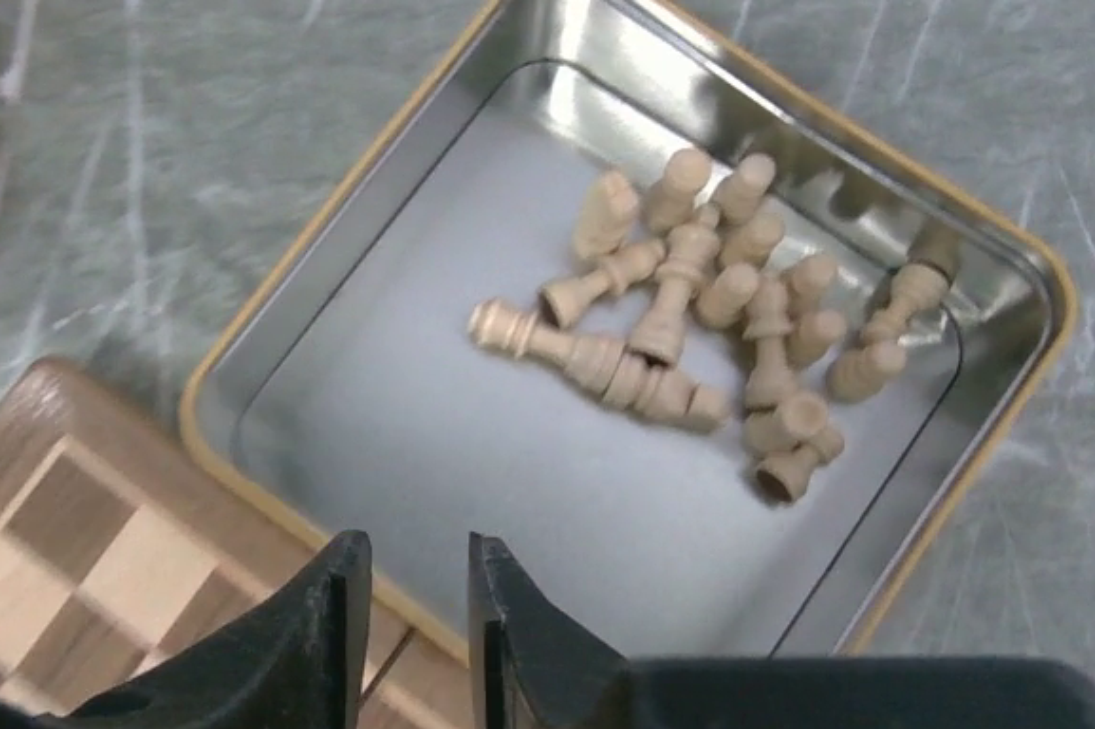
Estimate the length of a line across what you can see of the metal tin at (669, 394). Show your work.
Real size: about 18.7 cm
Edge pixels: (348, 179), (915, 559)
Apparent size = sqrt((915 - 348)^2 + (559 - 179)^2) = 683 px
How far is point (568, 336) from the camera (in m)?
0.260
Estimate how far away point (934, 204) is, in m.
0.232
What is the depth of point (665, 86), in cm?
26.4
